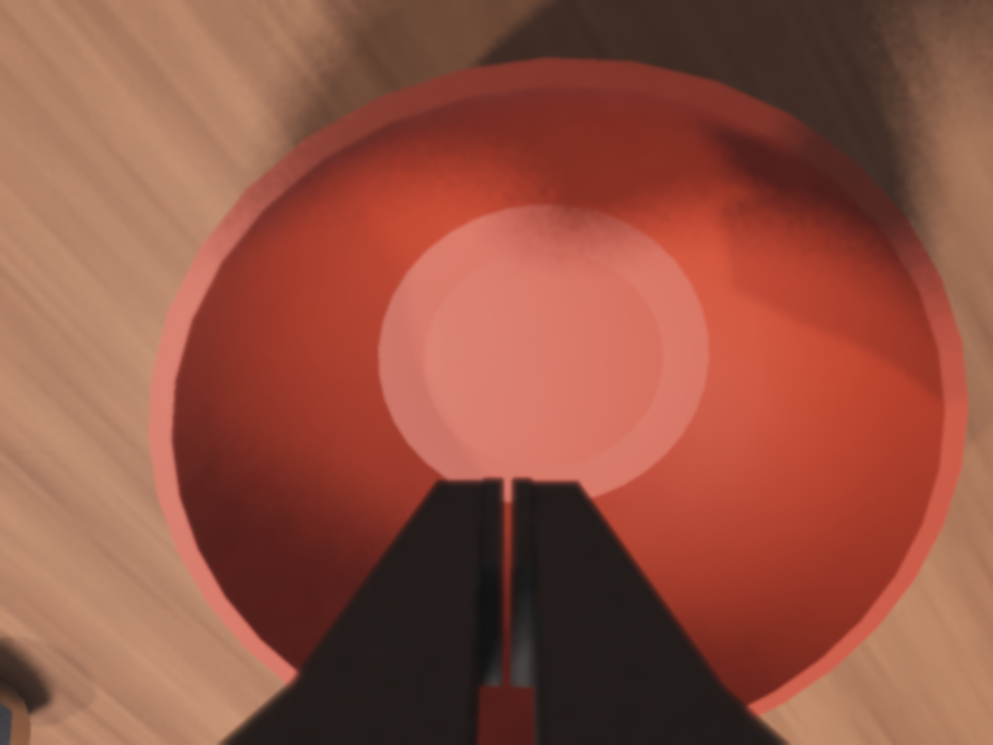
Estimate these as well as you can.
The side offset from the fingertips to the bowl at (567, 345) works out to 10 mm to the right.
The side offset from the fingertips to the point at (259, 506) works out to 40 mm to the left.
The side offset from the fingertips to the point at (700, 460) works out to 36 mm to the right.
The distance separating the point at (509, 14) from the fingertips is 82 mm.
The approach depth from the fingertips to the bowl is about 59 mm.
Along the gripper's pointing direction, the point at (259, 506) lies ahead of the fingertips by 34 mm.
